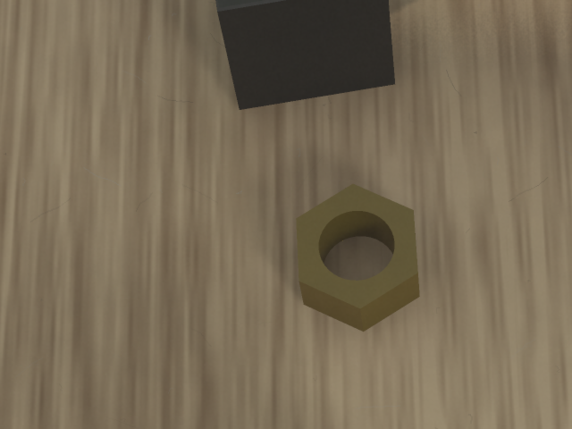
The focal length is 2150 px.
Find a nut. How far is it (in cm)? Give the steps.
Location: (345, 223)
Opposite edges: (351, 184), (362, 330)
Span in pixels = sqrt((362 - 351)**2 + (330 - 184)**2) = 146 px
Real span ~ 4.8 cm
Distance = focal length * real span / span in pixels = 2150 * 4.8 / 146 = 70.7 cm
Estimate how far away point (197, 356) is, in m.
0.706
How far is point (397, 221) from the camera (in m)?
0.698
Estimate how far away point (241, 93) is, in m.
0.731
